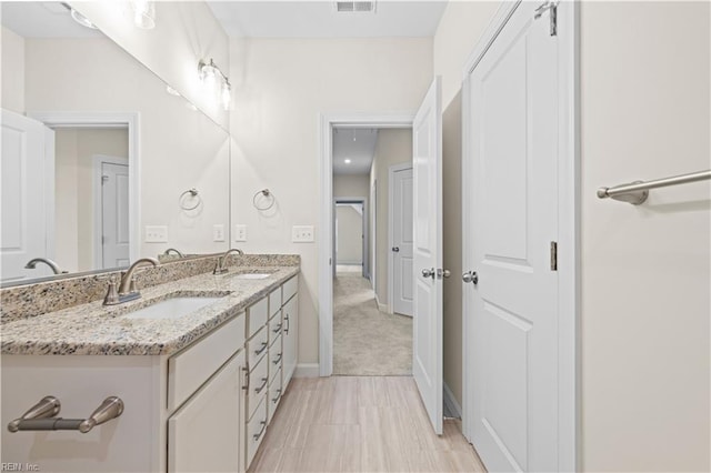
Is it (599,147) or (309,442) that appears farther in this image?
(309,442)

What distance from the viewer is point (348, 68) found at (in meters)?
2.67

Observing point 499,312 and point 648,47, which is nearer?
point 648,47

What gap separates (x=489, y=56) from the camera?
1.52 meters

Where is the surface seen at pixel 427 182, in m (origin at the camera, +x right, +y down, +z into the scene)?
(0.43, -0.33, 2.03)

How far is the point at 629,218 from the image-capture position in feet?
2.66

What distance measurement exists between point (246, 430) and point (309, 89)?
2352 millimetres

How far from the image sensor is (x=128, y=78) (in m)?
1.54

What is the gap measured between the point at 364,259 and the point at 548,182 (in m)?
8.06

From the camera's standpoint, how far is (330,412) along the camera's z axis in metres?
2.10

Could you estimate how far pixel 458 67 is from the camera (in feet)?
6.61

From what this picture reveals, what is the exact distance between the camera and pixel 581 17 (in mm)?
965

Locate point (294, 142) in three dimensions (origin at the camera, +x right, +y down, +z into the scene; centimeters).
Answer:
(-48, -75, 266)

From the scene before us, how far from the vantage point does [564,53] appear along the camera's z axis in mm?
1008

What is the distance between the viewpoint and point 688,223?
674mm

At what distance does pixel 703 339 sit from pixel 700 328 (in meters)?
0.02

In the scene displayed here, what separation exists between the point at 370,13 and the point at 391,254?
309 centimetres

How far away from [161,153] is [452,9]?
6.52 ft

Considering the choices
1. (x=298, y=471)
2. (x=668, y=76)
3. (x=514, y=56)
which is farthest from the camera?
(x=298, y=471)

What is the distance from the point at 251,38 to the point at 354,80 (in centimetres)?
89

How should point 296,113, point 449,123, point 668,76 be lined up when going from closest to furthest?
point 668,76 → point 449,123 → point 296,113

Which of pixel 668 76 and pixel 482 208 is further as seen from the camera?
pixel 482 208

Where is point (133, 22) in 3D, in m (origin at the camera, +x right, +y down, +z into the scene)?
(-1.07, -1.03, 1.62)
